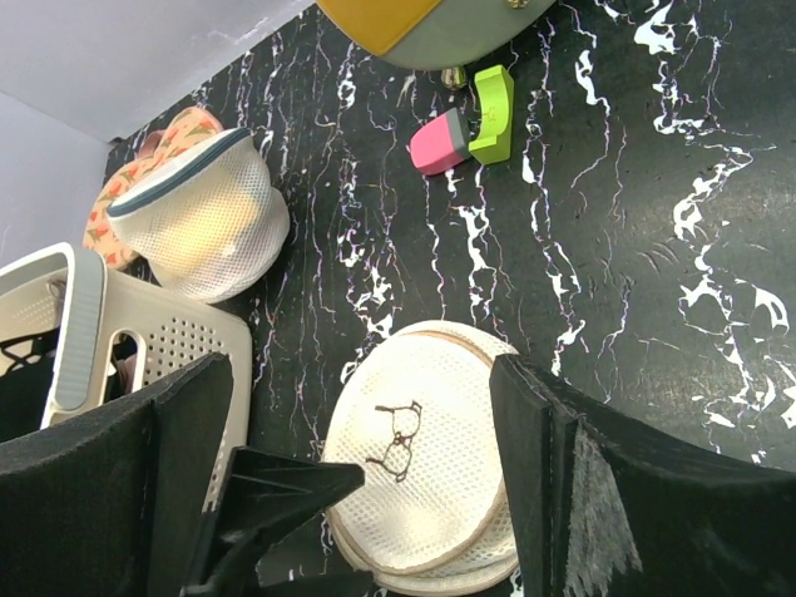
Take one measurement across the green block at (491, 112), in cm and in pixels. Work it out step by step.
True size ≈ 8.0 cm
Endpoints: (489, 164), (494, 67)
Apparent size = sqrt((494 - 489)^2 + (164 - 67)^2) = 97 px
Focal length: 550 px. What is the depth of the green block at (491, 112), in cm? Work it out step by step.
Depth = focal length * true size / apparent size = 550 * 8.0 / 97 = 45.4 cm
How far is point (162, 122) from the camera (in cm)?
87.1
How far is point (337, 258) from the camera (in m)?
0.53
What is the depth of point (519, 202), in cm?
42.4
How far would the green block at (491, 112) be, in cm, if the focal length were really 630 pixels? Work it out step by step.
Depth = focal length * true size / apparent size = 630 * 8.0 / 97 = 52.0 cm
